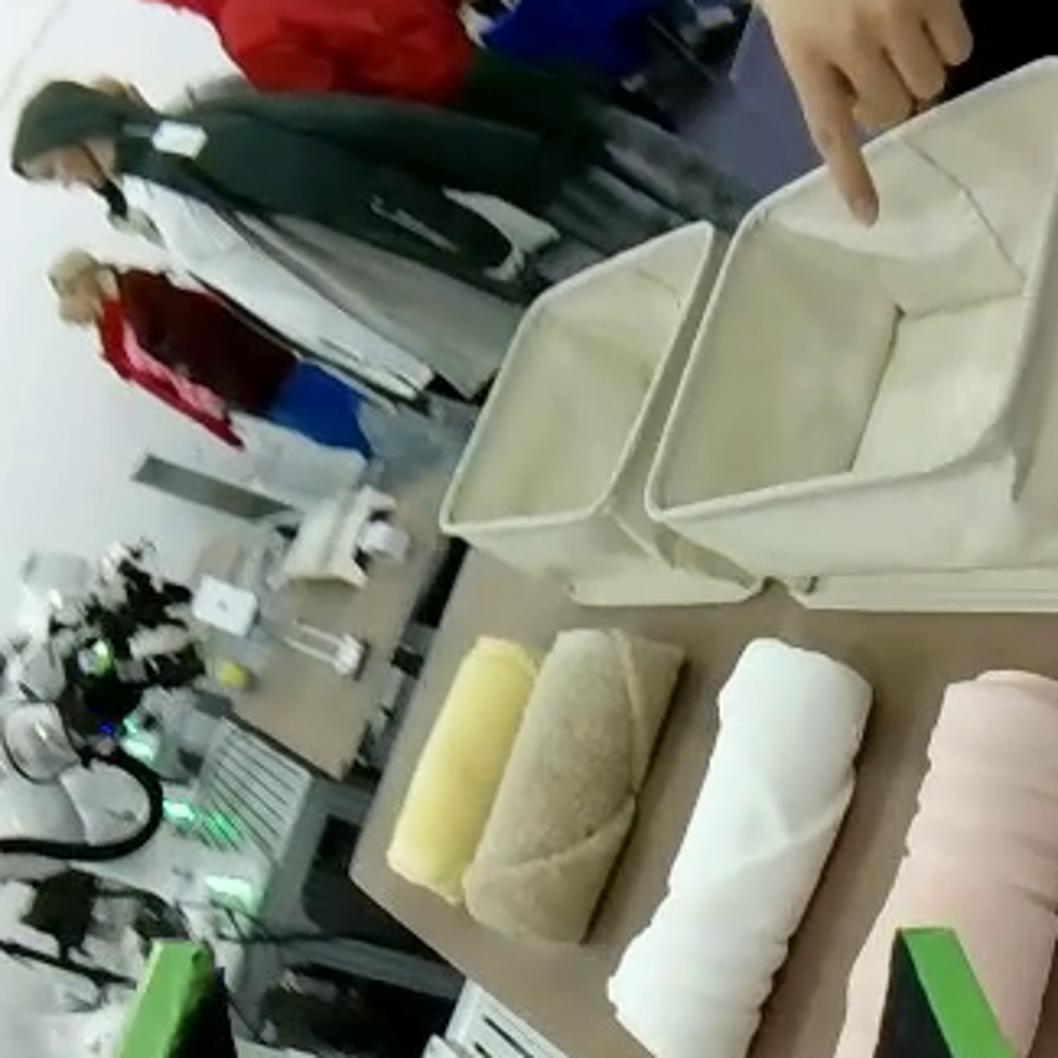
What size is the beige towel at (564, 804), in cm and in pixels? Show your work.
Physical size ≈ 20.3 cm
Edge pixels: (518, 933), (625, 636)
Apparent size = sqrt((625 - 518)^2 + (933 - 636)^2) = 316 px
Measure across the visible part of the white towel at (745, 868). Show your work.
Physical size ≈ 7.0 cm
Edge pixels: (680, 843), (808, 892)
Apparent size = sqrt((808 - 680)^2 + (892 - 843)^2) = 137 px
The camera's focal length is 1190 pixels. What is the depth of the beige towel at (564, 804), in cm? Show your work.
Depth = focal length * physical size / apparent size = 1190 * 20.3 / 316 = 76.4 cm
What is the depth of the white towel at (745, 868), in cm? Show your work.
Depth = focal length * physical size / apparent size = 1190 * 7.0 / 137 = 60.8 cm
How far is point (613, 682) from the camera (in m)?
0.76
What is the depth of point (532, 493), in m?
0.97
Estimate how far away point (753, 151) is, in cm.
296.4
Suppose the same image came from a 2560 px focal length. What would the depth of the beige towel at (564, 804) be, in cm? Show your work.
Depth = focal length * physical size / apparent size = 2560 * 20.3 / 316 = 164.5 cm
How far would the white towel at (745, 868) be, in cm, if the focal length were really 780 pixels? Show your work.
Depth = focal length * physical size / apparent size = 780 * 7.0 / 137 = 39.9 cm
